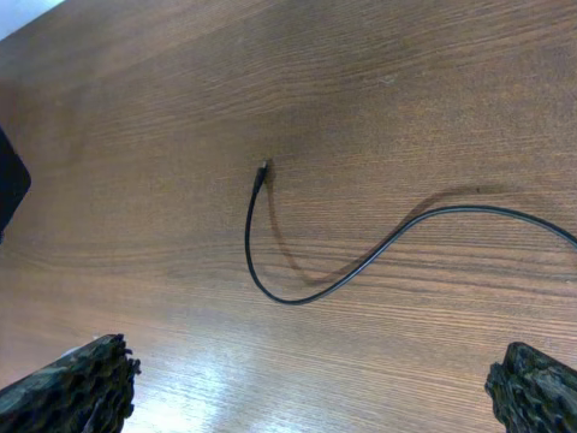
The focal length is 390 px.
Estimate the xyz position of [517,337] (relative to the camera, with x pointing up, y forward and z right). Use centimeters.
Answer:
(-8.3, 25.7, 15.8)

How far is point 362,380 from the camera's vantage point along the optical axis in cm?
32.1

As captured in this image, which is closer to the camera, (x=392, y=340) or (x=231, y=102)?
(x=392, y=340)

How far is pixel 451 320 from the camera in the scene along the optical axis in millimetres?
282

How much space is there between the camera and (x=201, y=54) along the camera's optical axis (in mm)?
455

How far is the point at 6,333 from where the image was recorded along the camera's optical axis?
700 millimetres

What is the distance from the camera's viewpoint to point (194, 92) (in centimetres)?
45.8

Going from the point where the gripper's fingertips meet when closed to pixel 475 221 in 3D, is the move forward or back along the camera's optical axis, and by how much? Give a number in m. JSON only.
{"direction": "forward", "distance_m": 0.182}

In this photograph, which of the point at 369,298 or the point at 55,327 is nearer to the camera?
the point at 369,298

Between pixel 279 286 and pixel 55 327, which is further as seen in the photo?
pixel 55 327

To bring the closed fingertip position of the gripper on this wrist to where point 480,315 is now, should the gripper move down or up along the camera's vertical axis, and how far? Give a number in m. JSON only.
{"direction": "down", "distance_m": 0.037}

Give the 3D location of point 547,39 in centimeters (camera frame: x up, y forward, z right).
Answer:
(12.3, 25.5, 18.0)

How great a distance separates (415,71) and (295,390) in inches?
11.74

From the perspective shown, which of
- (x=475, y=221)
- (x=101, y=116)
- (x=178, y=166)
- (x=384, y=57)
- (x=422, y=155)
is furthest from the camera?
(x=101, y=116)

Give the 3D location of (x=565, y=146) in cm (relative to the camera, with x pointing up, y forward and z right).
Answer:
(4.7, 24.6, 18.6)

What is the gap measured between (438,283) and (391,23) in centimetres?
21.8

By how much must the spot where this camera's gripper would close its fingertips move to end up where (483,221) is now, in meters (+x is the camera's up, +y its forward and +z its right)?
(0.031, 0.178, 0.135)

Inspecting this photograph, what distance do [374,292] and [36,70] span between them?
0.69 m

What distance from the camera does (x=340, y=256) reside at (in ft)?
1.11

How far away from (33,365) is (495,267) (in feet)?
2.27

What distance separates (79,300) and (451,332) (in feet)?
1.67

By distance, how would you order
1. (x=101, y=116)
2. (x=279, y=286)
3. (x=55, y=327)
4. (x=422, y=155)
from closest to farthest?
(x=422, y=155) → (x=279, y=286) → (x=101, y=116) → (x=55, y=327)

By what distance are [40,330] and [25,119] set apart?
357mm

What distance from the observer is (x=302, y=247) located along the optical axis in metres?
0.36

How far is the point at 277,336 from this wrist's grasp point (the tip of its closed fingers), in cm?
29.0

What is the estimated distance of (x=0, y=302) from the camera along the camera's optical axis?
28.28 inches

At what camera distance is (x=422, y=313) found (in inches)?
11.62
